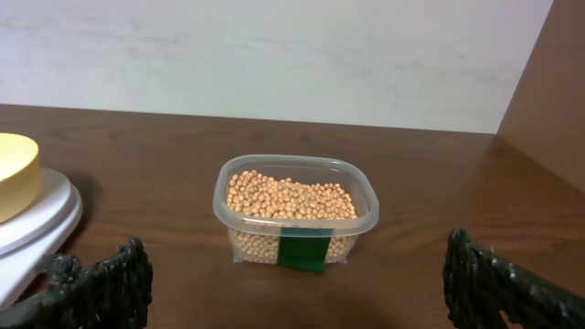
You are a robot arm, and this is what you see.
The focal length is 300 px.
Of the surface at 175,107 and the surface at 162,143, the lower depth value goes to the surface at 162,143.
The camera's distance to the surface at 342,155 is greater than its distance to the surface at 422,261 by 7.7 inches.
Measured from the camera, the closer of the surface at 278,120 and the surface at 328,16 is the surface at 328,16.
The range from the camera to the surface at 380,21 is 21.8 inches.
